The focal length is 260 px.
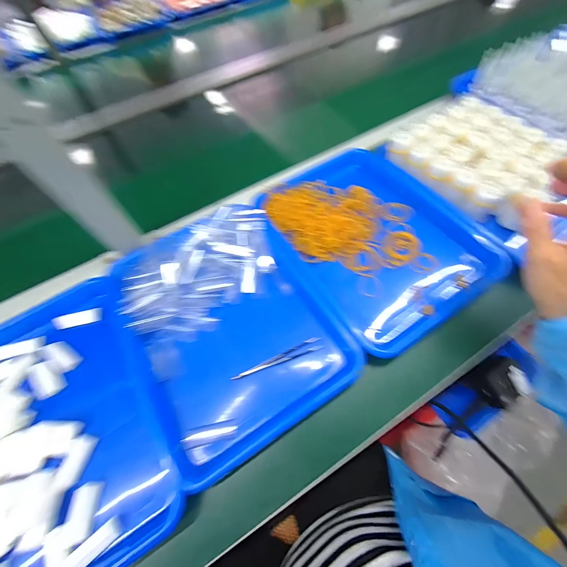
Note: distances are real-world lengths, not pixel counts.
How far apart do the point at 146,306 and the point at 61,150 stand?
20.8 centimetres

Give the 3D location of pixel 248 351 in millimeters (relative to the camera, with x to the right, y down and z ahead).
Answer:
(-48, 95, 367)

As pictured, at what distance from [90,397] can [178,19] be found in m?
1.16

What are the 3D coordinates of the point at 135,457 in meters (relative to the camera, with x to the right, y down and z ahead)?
(-0.167, 0.195, 0.297)

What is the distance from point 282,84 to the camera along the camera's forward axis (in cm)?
206.9

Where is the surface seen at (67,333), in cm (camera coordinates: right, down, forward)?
(-30.4, 7.1, 37.1)

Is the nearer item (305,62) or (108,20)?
(108,20)

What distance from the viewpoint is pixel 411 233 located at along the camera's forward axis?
419 millimetres

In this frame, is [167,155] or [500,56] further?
[167,155]

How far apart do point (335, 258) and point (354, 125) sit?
234.2 cm

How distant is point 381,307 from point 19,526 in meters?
0.46

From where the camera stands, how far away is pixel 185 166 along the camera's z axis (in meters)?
1.10

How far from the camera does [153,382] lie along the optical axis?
33.1 centimetres

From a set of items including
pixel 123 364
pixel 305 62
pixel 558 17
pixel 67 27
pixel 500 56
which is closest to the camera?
pixel 123 364

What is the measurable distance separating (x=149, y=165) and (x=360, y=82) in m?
1.88

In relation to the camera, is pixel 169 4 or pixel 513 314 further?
pixel 169 4

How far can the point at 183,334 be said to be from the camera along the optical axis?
0.36 metres

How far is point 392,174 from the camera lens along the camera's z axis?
475 millimetres

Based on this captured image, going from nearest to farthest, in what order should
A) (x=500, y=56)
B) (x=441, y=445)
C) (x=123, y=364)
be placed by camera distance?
(x=123, y=364) < (x=441, y=445) < (x=500, y=56)

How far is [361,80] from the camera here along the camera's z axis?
2024mm

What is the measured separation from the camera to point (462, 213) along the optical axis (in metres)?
0.40

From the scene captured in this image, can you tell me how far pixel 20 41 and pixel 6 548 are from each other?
1.22 meters

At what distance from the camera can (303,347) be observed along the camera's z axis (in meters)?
0.34
